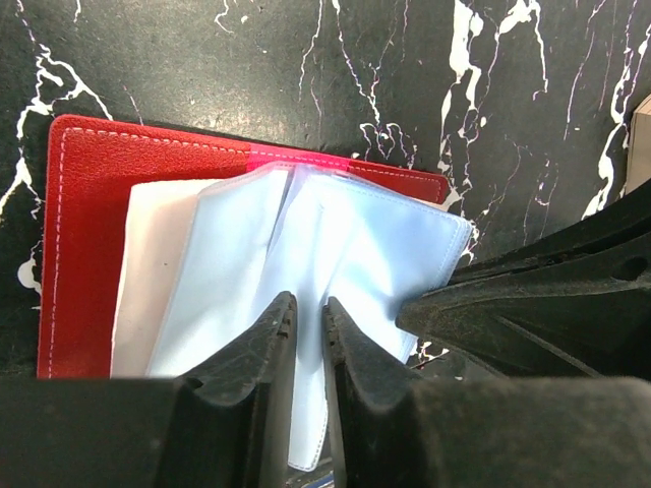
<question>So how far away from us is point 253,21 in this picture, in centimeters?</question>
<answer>13.5cm</answer>
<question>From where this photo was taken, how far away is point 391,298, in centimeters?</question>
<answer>17.3cm</answer>
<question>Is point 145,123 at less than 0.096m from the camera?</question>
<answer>no</answer>
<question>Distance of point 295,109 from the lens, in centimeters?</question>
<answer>15.5cm</answer>
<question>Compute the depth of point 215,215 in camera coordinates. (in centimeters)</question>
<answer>14.5cm</answer>
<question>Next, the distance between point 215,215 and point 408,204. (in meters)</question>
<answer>0.069m</answer>
